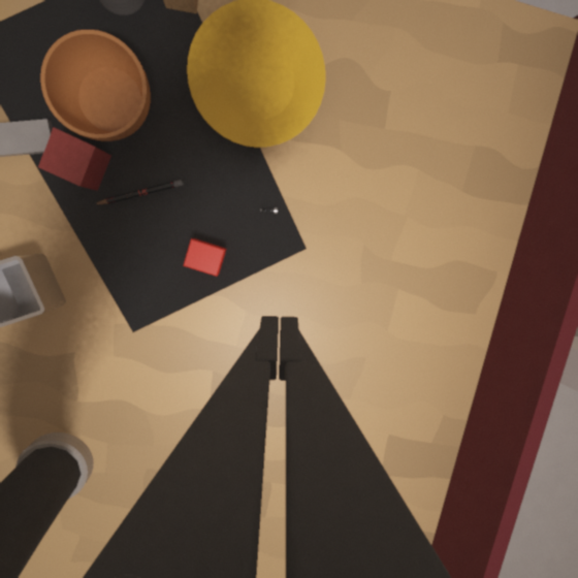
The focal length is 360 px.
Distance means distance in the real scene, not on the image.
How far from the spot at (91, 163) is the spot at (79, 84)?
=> about 0.10m
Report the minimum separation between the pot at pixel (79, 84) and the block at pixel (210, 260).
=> about 0.13m
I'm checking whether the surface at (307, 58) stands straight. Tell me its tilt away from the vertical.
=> about 65 deg
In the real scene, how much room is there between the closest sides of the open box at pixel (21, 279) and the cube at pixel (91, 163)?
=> about 0.10m
